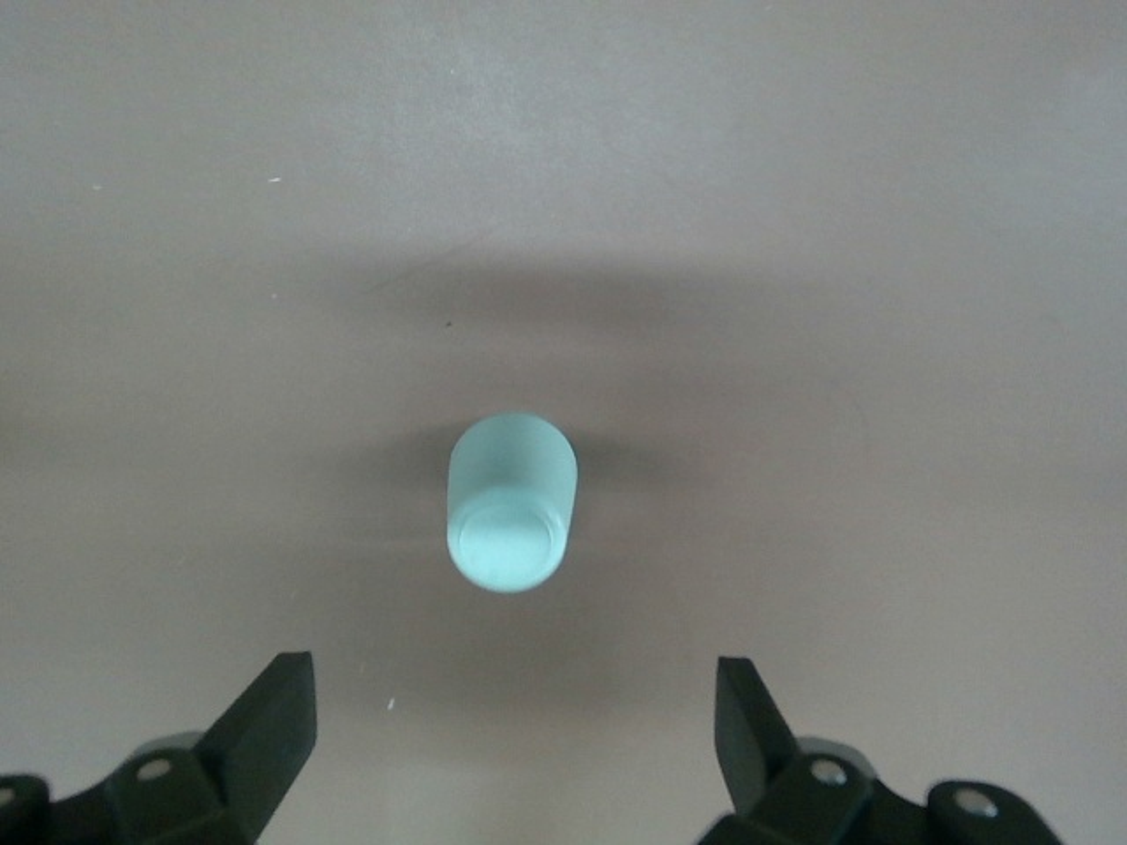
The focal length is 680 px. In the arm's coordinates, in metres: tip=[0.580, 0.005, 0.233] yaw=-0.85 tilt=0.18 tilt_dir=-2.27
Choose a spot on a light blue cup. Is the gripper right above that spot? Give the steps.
Light blue cup: at (515, 470)
Spot straight below the gripper: (531, 409)
Gap right in the image ~ -0.008 m
Gap up in the image ~ -0.011 m
Image right, in the arm's axes = (cos(yaw), sin(yaw)) = (cos(-0.85), sin(-0.85)) = (0.660, -0.751)
Image up, in the arm's axes = (-sin(yaw), cos(yaw)) = (0.751, 0.660)
Move = gap right * image right + gap up * image up = -0.008 * (0.660, -0.751) + (-0.011) * (0.751, 0.660) = (-0.014, -0.001) m
Target = tip + move = (0.580, 0.005) + (-0.014, -0.001) = (0.566, 0.004) m
Length of the move = sqrt((-0.014)**2 + (-0.001)**2) = 0.014 m
Lined up (within 0.02 m)? 0.014 < 0.02, so yes
